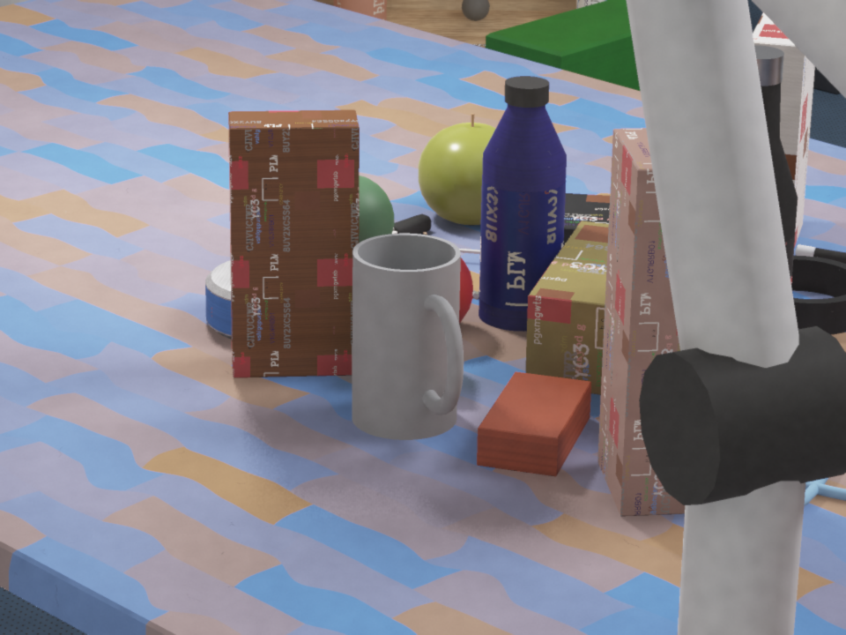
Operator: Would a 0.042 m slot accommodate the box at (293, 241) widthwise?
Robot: No.
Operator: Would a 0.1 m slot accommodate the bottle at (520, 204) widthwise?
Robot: Yes.
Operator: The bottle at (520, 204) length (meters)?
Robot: 0.17 m.
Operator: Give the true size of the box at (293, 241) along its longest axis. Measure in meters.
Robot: 0.18 m.
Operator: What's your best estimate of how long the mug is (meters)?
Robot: 0.13 m.
